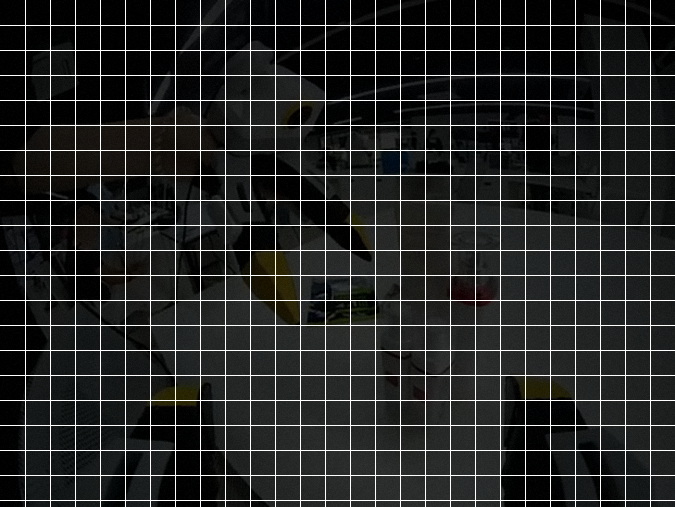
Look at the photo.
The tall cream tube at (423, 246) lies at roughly 9.0 inches from the camera.
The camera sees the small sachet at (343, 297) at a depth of 18.4 inches.
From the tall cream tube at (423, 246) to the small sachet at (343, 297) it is 10.3 inches.
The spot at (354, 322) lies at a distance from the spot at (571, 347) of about 12.6 inches.
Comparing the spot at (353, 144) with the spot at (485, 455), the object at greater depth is the spot at (353, 144).
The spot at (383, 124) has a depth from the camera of 214.0 inches.
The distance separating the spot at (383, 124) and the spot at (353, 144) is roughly 52.3 inches.
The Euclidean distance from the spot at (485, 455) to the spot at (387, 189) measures 109.8 inches.
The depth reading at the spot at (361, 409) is 9.6 inches.
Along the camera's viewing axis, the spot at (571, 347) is 9.3 inches out.
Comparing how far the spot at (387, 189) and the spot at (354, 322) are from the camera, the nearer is the spot at (354, 322).
